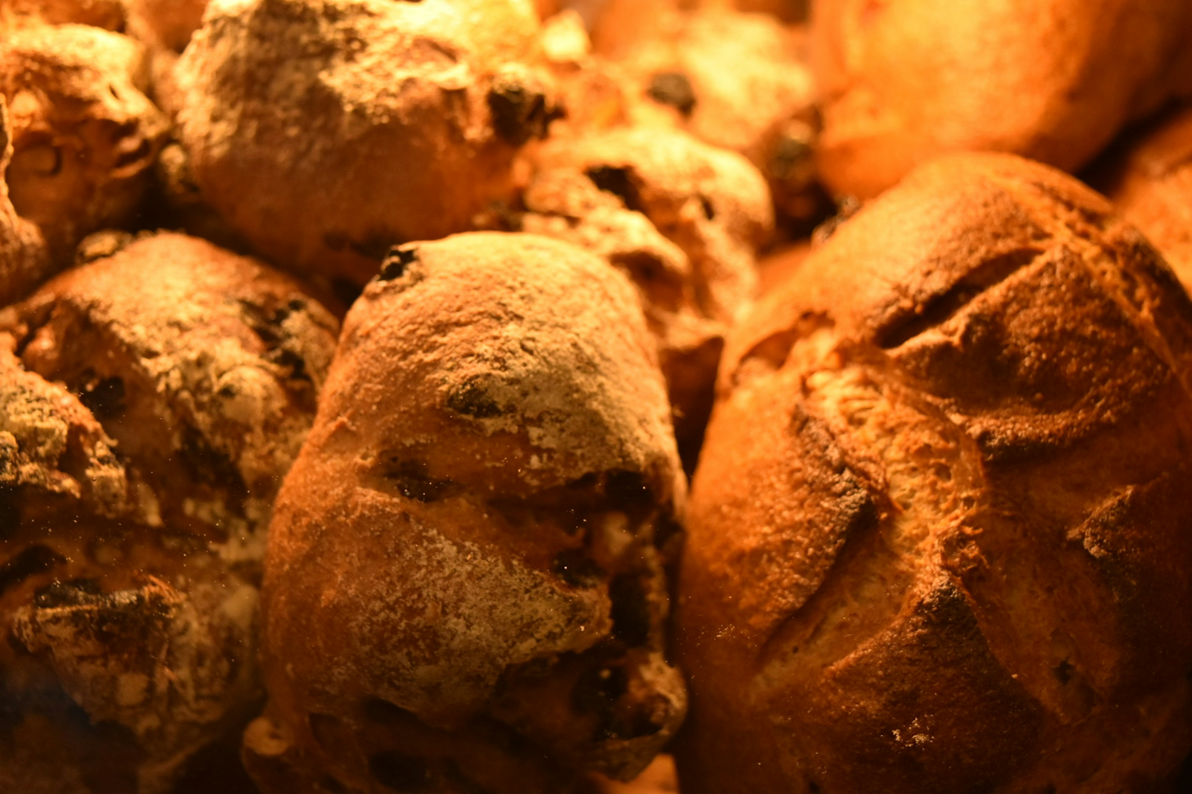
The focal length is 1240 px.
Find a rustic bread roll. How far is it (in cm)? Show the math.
Position in the image: (663, 239)
Opposite edges: (601, 132), (711, 406)
Size in pixels = √((711 − 601)² + (406 − 132)²) = 295 px
Actual size ≈ 6.5 cm
Distance from the camera = focal length × actual size ÷ size in pixels = 1240 × 6.5 ÷ 295 = 27.3 cm
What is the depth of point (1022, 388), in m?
0.217
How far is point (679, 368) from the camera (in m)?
0.258
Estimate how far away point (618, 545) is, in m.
0.219
